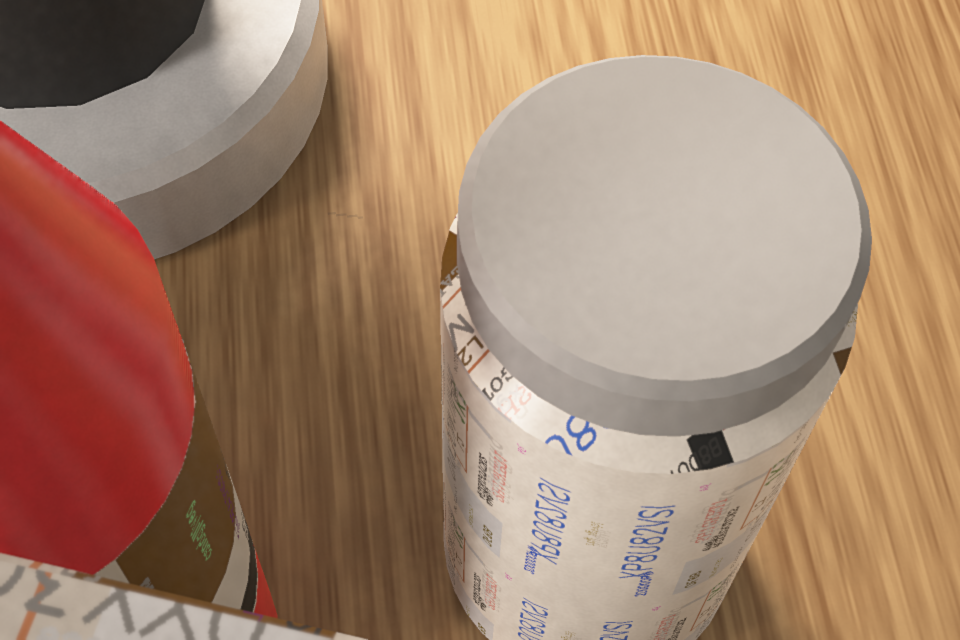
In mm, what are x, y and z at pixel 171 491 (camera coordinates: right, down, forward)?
(-43, 24, 195)

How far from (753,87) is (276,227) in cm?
17.4

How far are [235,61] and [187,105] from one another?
1.7 cm

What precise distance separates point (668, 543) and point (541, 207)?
6.2cm

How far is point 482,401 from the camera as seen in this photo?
20.6 centimetres

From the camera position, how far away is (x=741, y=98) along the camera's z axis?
0.20 m

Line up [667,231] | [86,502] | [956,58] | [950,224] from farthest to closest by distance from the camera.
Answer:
[956,58] → [950,224] → [667,231] → [86,502]

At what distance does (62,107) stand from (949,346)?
0.22 m

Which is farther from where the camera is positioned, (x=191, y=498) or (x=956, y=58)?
(x=956, y=58)

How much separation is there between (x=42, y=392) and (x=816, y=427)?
21.3 cm

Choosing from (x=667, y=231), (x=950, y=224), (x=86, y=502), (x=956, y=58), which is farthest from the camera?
(x=956, y=58)

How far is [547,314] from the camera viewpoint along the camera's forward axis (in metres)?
0.19

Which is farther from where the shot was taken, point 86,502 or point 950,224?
point 950,224

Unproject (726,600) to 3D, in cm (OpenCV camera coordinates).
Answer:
(5.4, 6.2, 30.7)

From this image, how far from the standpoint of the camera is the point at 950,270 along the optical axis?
351mm

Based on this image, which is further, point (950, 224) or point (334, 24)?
point (334, 24)

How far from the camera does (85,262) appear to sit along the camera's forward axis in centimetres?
16.5

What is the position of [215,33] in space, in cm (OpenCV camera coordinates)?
(-6.4, -7.0, 33.9)

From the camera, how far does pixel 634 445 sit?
19.6 cm

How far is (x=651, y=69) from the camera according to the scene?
208 mm

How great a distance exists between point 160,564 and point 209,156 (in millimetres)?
144

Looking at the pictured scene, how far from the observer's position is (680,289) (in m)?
0.19

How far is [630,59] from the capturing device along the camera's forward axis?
208 mm
